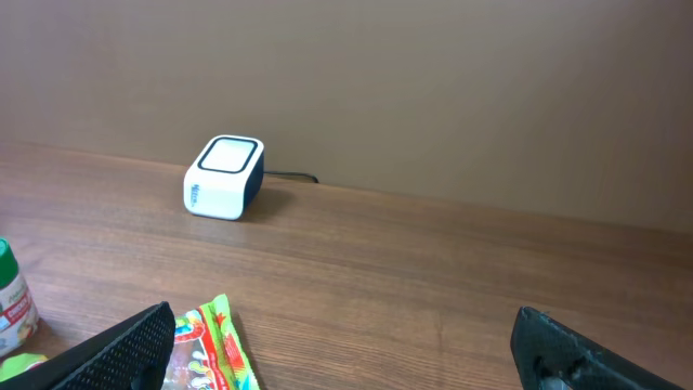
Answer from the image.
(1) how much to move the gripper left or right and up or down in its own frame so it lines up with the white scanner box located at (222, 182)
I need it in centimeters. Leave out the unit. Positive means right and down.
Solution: -16.9, +11.6
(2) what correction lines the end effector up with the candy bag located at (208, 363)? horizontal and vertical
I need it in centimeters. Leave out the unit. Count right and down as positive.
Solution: -10.0, +15.0
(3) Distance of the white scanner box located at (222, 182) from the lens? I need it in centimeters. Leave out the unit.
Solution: 48.5
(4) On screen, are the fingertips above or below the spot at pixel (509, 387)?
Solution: above
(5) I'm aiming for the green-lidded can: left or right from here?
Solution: left
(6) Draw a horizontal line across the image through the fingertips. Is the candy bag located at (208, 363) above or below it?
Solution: below
